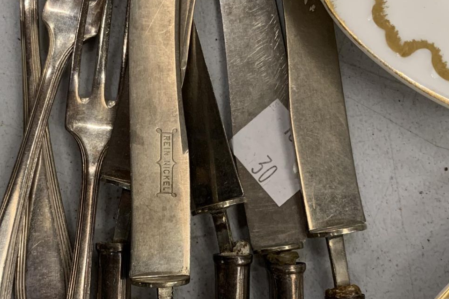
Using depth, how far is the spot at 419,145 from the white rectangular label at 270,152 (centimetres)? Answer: 4.9 cm
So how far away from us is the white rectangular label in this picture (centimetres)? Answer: 24.6 cm
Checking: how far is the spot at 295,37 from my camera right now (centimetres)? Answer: 24.7 cm
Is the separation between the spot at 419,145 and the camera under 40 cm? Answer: yes
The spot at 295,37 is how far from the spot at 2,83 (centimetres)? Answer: 8.9 cm
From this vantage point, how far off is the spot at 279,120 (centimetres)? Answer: 24.8 cm
